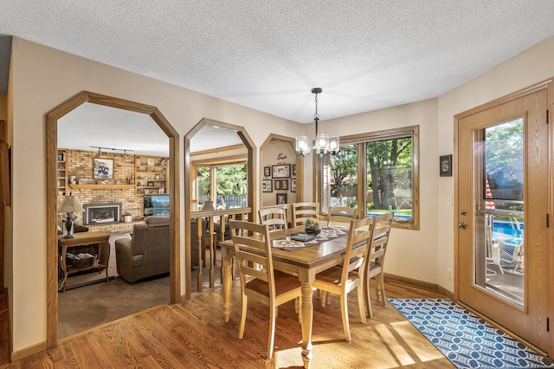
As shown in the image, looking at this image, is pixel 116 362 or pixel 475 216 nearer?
pixel 116 362

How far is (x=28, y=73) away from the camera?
7.11 ft

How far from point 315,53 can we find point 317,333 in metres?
2.48

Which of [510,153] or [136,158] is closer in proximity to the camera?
[510,153]

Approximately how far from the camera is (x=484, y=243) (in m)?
2.82

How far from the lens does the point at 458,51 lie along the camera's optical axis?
234cm

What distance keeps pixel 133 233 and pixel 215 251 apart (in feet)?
3.92

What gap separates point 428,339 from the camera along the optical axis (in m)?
2.37

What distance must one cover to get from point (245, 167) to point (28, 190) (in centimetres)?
598

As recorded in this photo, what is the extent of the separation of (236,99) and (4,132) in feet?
9.55

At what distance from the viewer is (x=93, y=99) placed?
8.37ft

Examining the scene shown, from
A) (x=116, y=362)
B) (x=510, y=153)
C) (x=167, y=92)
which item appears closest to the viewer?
(x=116, y=362)

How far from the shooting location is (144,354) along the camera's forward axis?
2.18 m

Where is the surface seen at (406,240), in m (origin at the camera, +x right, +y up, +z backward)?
(1.81, -0.78, -3.84)

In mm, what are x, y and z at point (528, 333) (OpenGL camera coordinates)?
(2112, -1247, -2303)

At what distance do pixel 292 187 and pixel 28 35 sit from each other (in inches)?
163

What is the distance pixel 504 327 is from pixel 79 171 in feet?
32.3

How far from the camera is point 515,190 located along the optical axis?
97.7 inches

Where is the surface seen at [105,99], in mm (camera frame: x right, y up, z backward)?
(-1630, 809, -2602)

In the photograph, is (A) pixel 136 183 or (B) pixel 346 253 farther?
(A) pixel 136 183

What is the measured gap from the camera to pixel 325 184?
4891mm

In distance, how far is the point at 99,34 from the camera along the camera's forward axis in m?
2.08

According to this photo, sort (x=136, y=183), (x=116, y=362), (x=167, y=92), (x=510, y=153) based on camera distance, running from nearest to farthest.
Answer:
1. (x=116, y=362)
2. (x=510, y=153)
3. (x=167, y=92)
4. (x=136, y=183)
